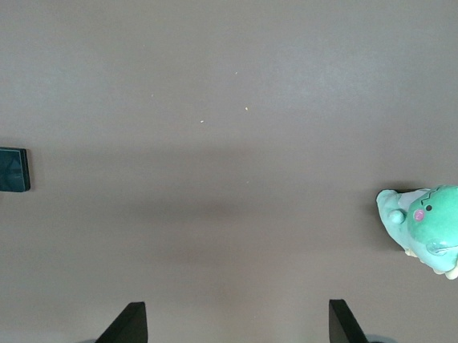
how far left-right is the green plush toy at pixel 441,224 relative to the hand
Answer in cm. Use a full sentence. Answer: The side offset from the fingertips to the green plush toy at pixel 441,224 works out to 26.0 centimeters to the right.
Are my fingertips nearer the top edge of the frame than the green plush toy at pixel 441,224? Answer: No.
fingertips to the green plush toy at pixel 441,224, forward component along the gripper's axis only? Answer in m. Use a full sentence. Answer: The remaining forward travel before the fingers are even with the green plush toy at pixel 441,224 is 0.250 meters.
